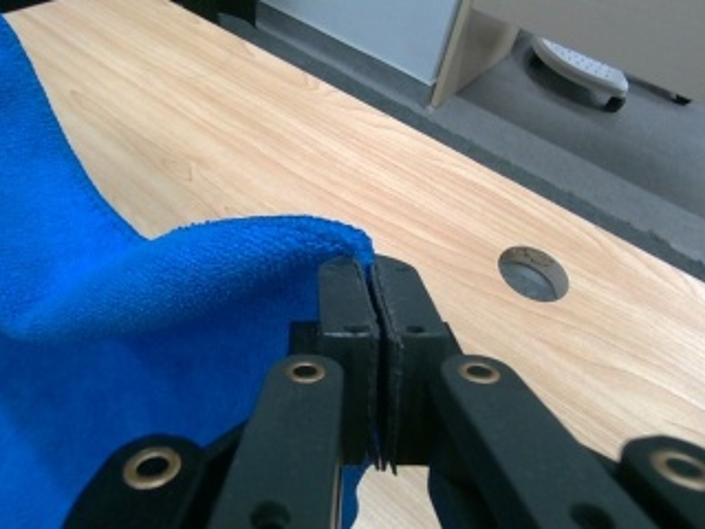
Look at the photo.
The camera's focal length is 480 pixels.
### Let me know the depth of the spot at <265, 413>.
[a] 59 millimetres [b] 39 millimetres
a

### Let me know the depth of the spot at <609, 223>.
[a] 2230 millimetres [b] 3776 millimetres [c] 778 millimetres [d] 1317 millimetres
d

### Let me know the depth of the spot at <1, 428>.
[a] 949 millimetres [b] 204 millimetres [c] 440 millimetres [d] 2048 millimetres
b

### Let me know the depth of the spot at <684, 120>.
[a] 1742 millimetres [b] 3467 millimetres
a

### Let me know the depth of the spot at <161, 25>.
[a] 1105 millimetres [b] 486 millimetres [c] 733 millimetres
b

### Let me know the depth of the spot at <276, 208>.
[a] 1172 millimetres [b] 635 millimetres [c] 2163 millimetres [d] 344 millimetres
d

